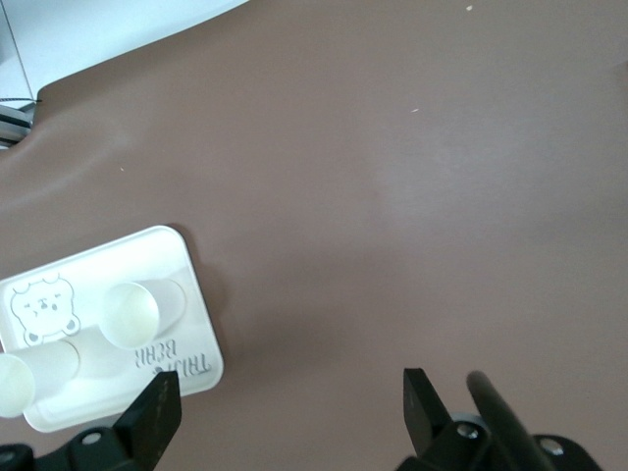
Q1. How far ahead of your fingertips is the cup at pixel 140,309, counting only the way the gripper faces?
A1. 0.266 m in the pointing direction.

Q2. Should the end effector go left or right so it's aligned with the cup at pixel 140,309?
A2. Hmm, left.

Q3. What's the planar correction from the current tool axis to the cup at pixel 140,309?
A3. It's 0.188 m to the left and 0.054 m down in the gripper's frame.

